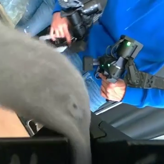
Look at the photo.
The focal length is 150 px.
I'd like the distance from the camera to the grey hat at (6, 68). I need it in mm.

Approximately 72 millimeters.

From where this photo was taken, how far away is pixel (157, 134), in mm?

1847 millimeters, roughly.

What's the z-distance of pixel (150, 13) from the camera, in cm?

It's 52.0 centimeters away.

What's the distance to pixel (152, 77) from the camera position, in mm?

About 481 millimeters.

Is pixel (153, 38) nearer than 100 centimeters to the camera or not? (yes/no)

yes

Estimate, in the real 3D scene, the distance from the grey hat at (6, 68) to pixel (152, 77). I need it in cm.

Close to 48.0 centimeters.

